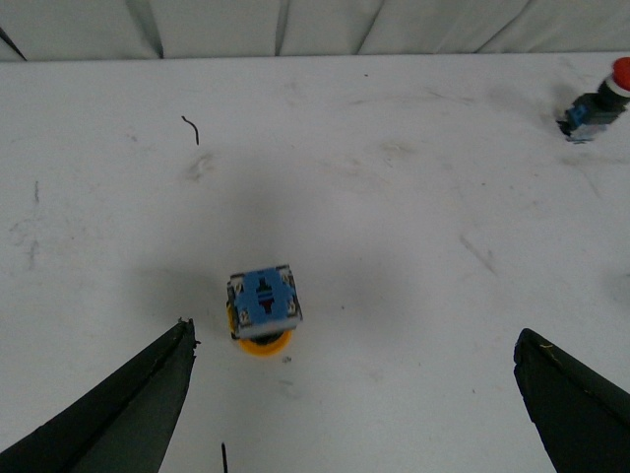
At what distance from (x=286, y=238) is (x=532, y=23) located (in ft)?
1.133

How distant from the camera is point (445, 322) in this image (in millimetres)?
290

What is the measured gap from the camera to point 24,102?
1.069ft

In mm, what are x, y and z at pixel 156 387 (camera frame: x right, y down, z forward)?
(-33, 30, 80)

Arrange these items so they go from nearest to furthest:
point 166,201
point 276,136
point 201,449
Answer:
point 201,449, point 166,201, point 276,136

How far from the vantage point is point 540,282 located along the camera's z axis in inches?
12.56

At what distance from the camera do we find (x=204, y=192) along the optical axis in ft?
1.021

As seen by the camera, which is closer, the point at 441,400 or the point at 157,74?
the point at 441,400

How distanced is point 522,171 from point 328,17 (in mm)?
230

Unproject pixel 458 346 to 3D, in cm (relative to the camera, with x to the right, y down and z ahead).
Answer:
(10.3, 7.6, 28.4)

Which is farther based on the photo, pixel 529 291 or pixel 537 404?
pixel 529 291

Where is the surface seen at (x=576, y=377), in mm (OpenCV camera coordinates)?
(53, 27, 79)

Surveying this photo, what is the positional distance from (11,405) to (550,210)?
0.431 meters

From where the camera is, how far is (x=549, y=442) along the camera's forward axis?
8.6 centimetres

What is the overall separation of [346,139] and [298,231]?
106 millimetres

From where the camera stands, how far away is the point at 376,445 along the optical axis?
246 millimetres

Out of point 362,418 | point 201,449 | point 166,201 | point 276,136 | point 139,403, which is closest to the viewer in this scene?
point 139,403

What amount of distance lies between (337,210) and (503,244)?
5.67 inches

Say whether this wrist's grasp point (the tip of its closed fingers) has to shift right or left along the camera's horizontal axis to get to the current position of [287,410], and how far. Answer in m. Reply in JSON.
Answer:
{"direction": "left", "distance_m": 0.026}

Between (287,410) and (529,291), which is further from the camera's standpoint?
(529,291)

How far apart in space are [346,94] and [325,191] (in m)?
0.118

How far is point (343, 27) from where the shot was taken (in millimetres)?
367

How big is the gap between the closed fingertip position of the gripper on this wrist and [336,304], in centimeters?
18.4

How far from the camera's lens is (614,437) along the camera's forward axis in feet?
0.229

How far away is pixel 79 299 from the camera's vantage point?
0.261m

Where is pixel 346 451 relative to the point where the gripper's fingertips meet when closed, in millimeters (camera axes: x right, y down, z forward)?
(10, 109, 141)

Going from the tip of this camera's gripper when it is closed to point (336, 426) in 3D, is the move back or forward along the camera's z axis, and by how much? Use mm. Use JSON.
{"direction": "forward", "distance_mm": 147}
